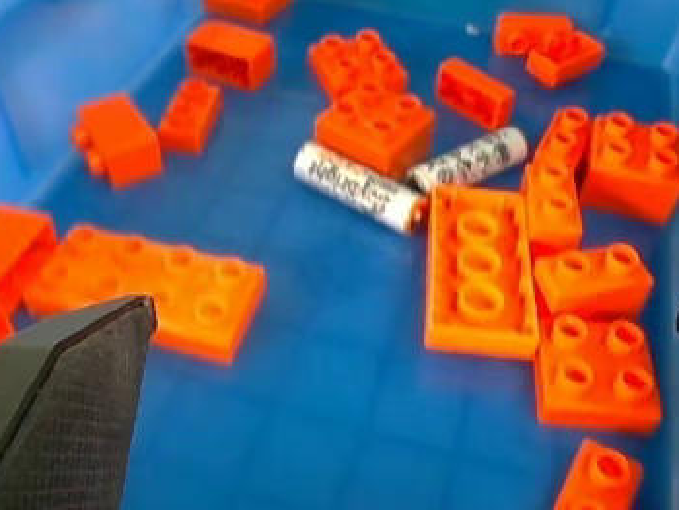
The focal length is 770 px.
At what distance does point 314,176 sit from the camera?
252 mm

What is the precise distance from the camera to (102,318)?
87 mm

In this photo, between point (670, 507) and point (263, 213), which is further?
point (263, 213)

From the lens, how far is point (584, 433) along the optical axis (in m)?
0.196

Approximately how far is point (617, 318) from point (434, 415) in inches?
2.46

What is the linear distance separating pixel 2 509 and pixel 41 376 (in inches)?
0.56

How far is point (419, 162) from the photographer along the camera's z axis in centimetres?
26.8

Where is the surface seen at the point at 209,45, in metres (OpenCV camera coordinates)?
(-0.049, -0.079, 0.290)

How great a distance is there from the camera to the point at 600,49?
309mm

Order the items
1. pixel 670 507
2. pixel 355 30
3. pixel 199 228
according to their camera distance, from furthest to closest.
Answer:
pixel 355 30
pixel 199 228
pixel 670 507

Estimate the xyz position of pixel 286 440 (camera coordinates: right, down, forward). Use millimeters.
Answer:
(-13, 47, 192)

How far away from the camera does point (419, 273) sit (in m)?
0.233

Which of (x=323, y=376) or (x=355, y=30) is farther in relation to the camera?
(x=355, y=30)

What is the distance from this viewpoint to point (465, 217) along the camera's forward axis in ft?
0.763

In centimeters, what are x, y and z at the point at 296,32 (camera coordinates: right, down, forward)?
(-1.8, -9.5, 32.7)

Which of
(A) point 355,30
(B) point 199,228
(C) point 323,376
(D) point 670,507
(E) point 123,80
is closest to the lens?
(D) point 670,507

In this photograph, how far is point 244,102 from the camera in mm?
289

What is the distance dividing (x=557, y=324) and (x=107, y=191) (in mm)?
146

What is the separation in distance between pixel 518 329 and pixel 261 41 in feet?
0.503

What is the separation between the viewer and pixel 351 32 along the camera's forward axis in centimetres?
32.9

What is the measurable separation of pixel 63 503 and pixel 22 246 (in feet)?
0.511

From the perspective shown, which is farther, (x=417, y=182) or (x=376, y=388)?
(x=417, y=182)

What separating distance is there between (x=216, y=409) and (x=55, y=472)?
0.423 feet
